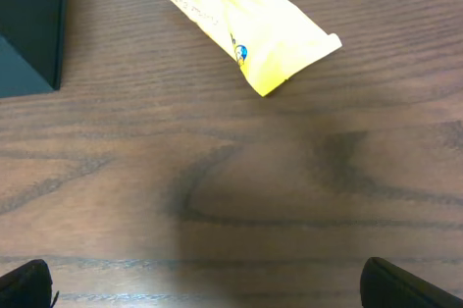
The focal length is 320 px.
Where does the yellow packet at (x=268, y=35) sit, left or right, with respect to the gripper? Right.
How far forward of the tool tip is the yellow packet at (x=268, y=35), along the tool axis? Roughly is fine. 5 inches.
